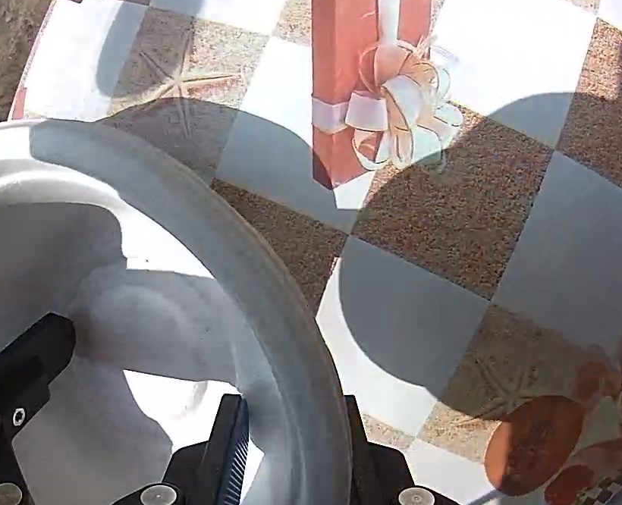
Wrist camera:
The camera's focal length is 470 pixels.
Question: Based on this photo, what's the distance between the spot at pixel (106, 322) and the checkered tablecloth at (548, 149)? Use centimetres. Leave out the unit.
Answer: 16.0

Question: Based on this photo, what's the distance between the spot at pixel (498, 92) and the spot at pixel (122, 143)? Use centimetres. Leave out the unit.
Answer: 11.4

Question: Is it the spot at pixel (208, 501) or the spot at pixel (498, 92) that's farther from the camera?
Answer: spot at pixel (498, 92)

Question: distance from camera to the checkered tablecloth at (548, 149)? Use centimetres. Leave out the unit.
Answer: 13.3

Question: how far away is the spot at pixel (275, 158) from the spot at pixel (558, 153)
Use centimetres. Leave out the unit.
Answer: 9.3

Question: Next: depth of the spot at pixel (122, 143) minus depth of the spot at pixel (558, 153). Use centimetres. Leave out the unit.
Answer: -5.2

